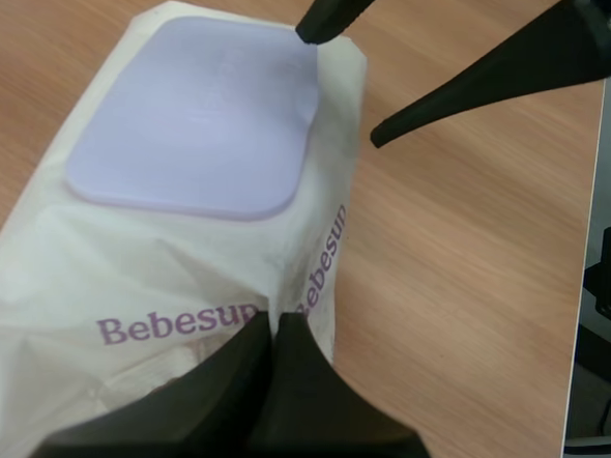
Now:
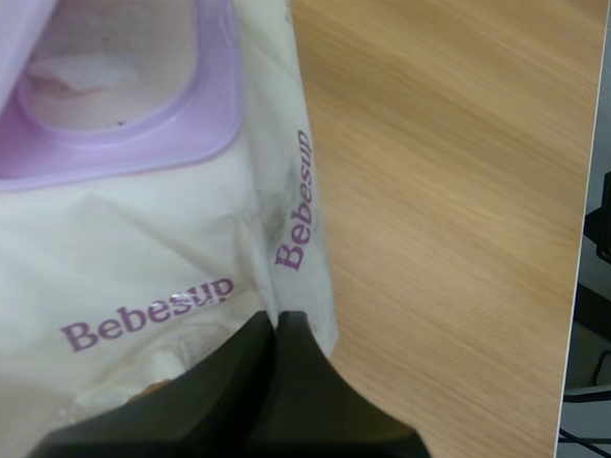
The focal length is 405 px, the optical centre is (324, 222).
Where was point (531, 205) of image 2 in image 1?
[532, 260]
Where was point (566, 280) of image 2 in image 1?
[566, 335]
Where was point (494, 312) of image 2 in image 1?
[495, 366]
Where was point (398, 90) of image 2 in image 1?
[405, 145]
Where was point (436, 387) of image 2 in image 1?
[437, 441]
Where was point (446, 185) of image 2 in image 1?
[450, 239]
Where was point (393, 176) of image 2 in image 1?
[399, 229]
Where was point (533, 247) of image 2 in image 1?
[534, 301]
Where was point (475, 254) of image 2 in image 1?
[477, 308]
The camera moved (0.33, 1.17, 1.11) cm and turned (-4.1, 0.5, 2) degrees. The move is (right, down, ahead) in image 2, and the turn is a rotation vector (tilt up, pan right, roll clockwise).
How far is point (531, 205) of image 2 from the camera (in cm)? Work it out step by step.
In image 1: (532, 260)
Lens distortion: small
Corrected for the turn = (532, 260) rotated by (4.1, -0.5, -2) degrees = (528, 224)
Disparity in y = 224 - 205 = 19 px
Pixels from centre = 224 - 222 = 2 px
Depth = (focal length · move down - pixels from centre · move ahead) / disparity = (405 · 1.17 - 2 · 1.11) / 19 = (473.85 - 2.22) / 19 = 471.63 / 19 = 24.8 cm
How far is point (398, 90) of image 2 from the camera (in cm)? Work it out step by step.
In image 1: (405, 145)
Lens distortion: small
Corrected for the turn = (405, 145) rotated by (4.1, -0.5, -2) degrees = (399, 112)
Disparity in y = 112 - 90 = 22 px
Pixels from centre = 112 - 222 = -110 px
Depth = (focal length · move down - pixels from centre · move ahead) / disparity = (405 · 1.17 - (-110) · 1.11) / 22 = (473.85 - (-122.1)) / 22 = 595.95 / 22 = 27.1 cm
